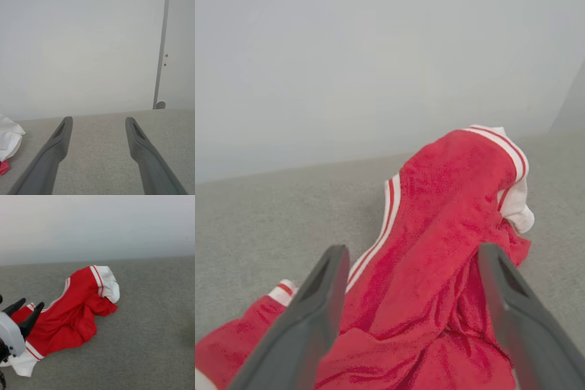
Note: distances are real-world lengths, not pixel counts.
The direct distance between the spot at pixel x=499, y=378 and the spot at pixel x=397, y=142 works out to 48 cm.
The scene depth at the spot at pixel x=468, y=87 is 61 cm.
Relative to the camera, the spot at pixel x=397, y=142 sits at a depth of 64 cm.
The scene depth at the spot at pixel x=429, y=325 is 22 cm.
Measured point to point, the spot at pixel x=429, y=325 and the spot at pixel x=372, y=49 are 42 cm apart.
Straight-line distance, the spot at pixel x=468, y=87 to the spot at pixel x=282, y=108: 33 cm.
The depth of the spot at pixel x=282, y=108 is 52 cm.
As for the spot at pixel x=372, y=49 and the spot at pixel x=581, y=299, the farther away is the spot at pixel x=372, y=49.
